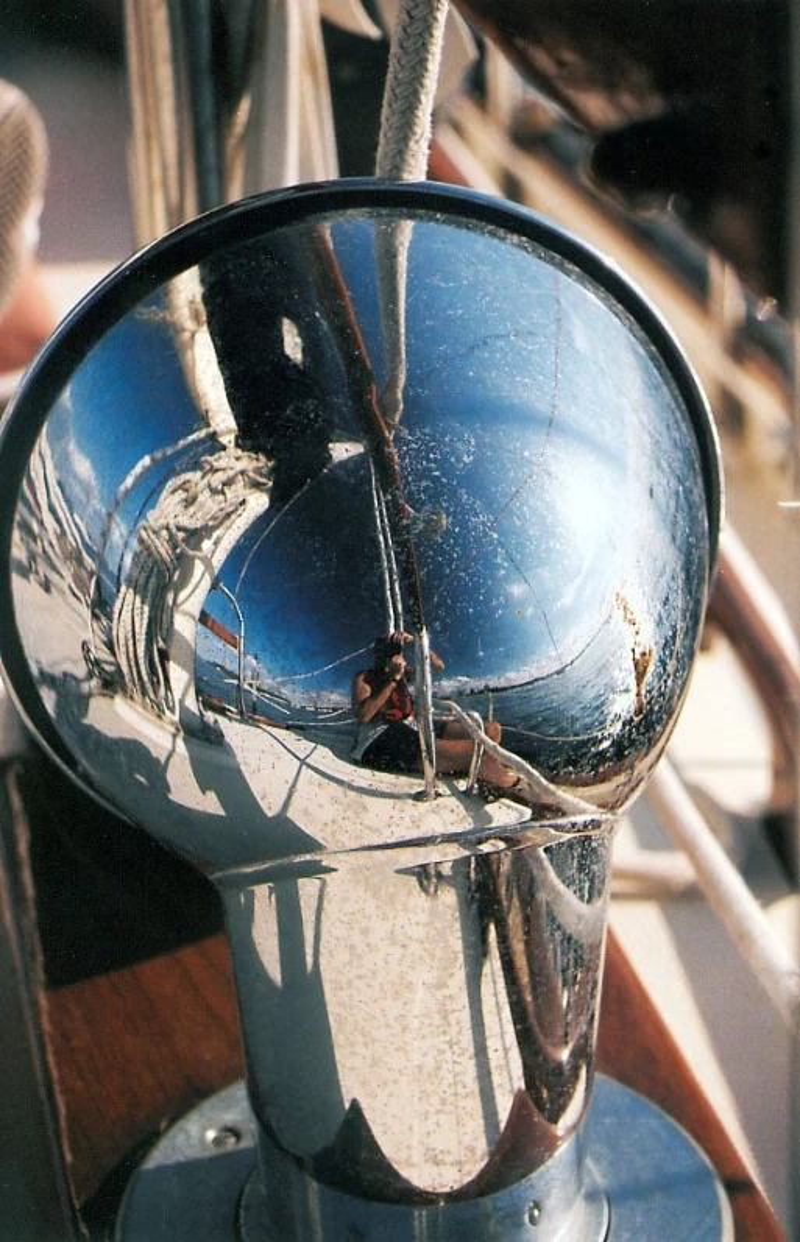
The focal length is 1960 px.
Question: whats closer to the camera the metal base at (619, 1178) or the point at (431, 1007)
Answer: the point at (431, 1007)

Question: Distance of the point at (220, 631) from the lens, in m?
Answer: approx. 0.411m

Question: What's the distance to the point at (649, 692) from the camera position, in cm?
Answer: approx. 44.3cm

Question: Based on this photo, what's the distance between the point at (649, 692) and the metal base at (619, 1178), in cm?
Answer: approx. 17.3cm

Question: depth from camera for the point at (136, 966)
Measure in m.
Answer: approx. 0.664m

